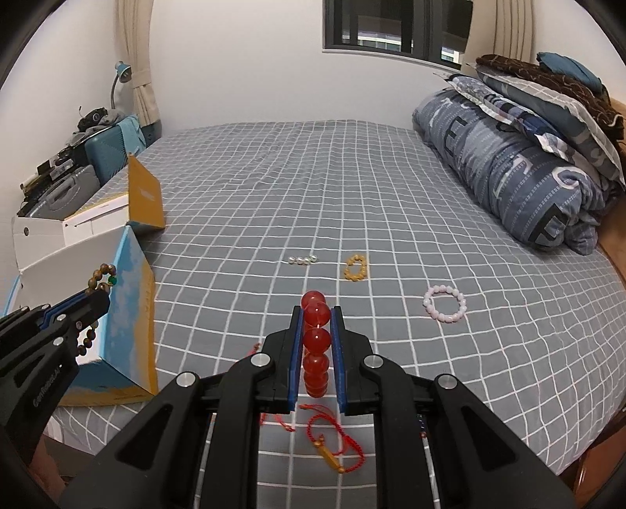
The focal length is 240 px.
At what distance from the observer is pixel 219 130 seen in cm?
101.1

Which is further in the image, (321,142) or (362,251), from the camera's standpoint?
(321,142)

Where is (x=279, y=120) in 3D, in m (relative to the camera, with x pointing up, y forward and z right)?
(0.675, 1.070, -0.201)

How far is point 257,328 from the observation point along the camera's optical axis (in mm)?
302

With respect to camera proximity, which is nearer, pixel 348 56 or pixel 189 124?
pixel 348 56

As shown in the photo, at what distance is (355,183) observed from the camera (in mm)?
677

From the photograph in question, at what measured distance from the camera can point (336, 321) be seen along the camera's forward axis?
0.107 metres

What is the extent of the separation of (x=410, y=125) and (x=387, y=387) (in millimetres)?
1272

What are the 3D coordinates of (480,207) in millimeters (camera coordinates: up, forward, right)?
(144, 607, 488)

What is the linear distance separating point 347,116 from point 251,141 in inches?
19.07

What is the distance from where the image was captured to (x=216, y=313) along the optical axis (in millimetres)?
316

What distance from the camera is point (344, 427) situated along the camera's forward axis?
8.19 inches

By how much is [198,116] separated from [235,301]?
3.988 ft

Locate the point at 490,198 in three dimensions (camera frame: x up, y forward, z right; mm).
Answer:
(161, 548, 487)

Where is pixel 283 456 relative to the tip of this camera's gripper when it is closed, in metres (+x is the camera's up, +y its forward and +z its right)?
(-0.165, 0.048, -0.037)

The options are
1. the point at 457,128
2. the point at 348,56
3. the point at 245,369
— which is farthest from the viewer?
the point at 348,56

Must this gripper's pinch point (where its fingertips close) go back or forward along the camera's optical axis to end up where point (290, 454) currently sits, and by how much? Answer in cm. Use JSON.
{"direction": "forward", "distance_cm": 5.0}

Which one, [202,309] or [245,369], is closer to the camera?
[245,369]

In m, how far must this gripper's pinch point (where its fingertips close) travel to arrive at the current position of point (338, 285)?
0.239

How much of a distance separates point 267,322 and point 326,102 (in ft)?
3.549

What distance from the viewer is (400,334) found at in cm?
29.9

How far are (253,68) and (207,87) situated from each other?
26.9 cm

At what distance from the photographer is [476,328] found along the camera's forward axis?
293mm

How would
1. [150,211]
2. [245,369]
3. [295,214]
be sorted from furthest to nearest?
[295,214] → [150,211] → [245,369]

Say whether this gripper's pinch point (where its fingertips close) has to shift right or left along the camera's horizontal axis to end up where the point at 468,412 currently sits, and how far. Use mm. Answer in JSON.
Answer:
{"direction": "right", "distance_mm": 41}

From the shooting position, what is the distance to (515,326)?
281 millimetres

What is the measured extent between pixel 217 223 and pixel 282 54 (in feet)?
3.094
